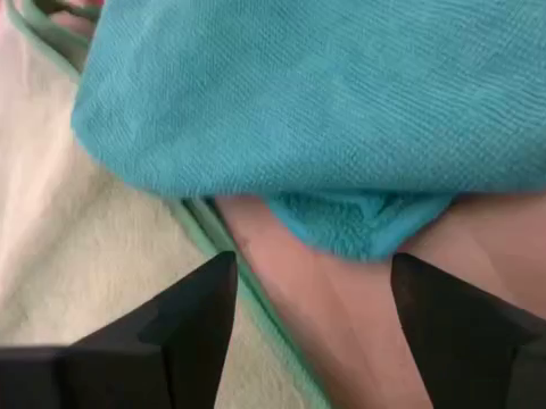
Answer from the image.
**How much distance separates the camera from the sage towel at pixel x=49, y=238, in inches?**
8

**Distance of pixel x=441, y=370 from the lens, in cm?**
8

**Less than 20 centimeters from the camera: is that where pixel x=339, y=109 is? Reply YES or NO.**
YES

